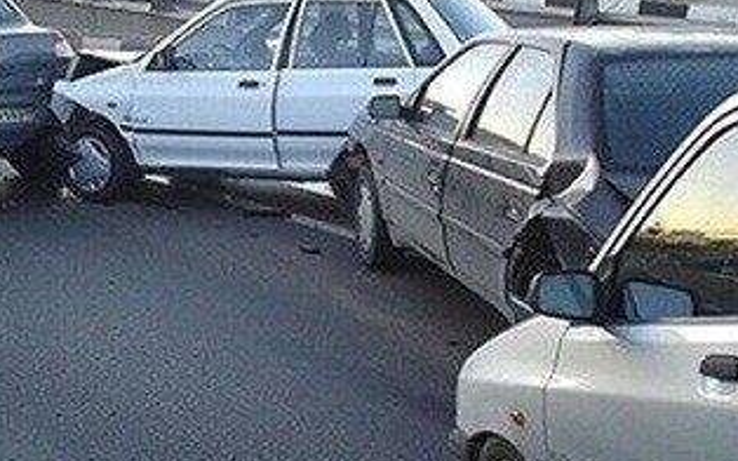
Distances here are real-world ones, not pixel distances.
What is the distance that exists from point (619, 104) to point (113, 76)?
4.50 metres

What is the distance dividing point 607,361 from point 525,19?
23.0ft

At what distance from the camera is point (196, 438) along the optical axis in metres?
4.97

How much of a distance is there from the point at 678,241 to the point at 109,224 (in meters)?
5.35

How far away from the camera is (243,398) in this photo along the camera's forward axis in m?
5.33

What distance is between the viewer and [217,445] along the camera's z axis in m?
4.92

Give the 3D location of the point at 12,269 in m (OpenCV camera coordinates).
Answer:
(-1.76, 0.19, 7.21)

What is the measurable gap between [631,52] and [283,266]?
2.51 metres

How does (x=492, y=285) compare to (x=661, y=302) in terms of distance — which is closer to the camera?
(x=661, y=302)

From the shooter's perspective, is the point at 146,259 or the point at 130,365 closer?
the point at 130,365

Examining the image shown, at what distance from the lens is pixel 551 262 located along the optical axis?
477 centimetres

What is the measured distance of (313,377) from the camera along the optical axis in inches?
217

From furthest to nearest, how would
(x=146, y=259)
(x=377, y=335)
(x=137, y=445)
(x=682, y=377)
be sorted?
(x=146, y=259), (x=377, y=335), (x=137, y=445), (x=682, y=377)

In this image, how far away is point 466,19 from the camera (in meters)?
7.90

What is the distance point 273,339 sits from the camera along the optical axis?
5.95m

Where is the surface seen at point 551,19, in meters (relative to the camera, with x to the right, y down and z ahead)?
(1.24, -1.43, 9.93)

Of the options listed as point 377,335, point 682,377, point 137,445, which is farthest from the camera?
point 377,335

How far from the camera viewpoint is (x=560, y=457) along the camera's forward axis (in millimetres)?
3401

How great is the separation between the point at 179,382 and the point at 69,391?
0.41 m

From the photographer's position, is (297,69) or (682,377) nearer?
(682,377)

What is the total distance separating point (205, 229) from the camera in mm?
8043

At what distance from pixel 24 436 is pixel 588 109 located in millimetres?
2226

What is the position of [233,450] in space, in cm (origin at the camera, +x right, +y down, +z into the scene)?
(-45, 73, 487)
